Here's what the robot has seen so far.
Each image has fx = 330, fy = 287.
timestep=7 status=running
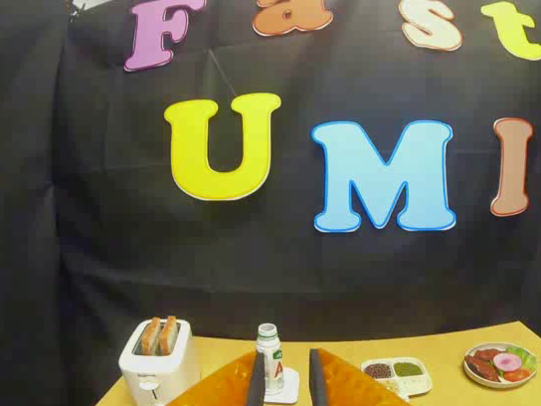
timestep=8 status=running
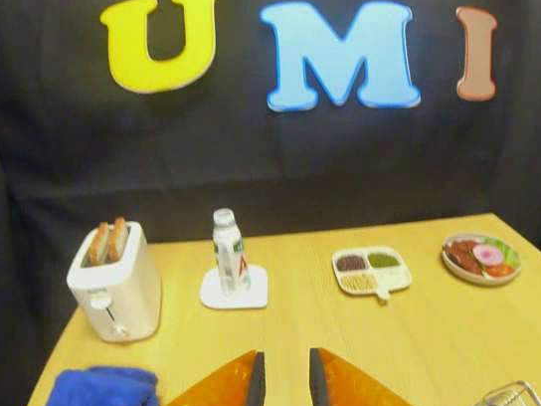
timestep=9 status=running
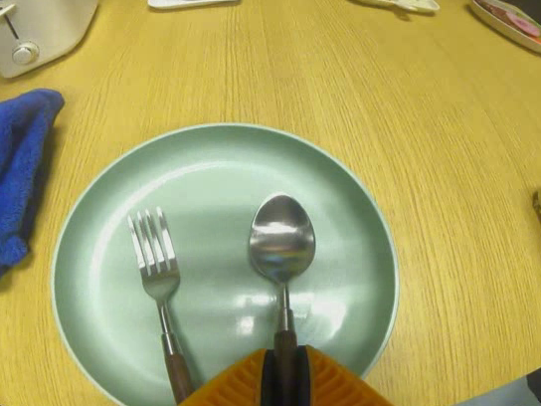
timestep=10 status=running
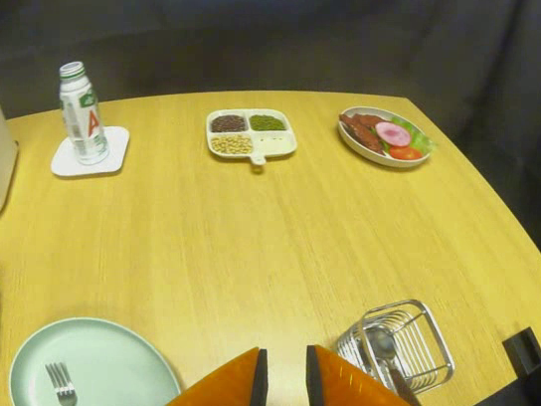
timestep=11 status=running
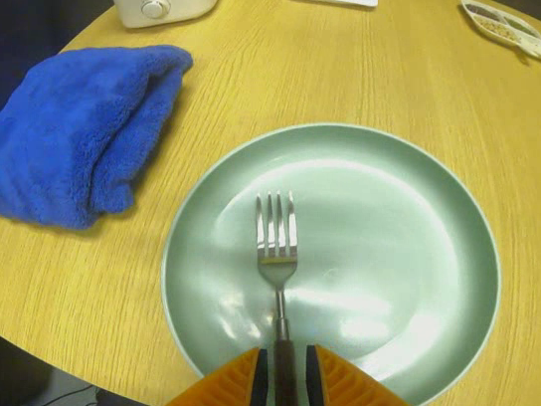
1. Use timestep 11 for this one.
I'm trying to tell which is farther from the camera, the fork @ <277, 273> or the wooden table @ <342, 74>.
My answer is the wooden table.
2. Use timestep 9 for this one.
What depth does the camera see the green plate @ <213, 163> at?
Looks like 8.1 in.
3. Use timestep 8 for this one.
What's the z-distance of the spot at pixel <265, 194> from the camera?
That's 31.0 in.
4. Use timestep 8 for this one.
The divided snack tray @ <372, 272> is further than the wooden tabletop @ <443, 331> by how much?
7.1 in more distance.
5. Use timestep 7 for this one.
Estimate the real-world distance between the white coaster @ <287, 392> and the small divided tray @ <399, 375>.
Looks like 9.9 in.
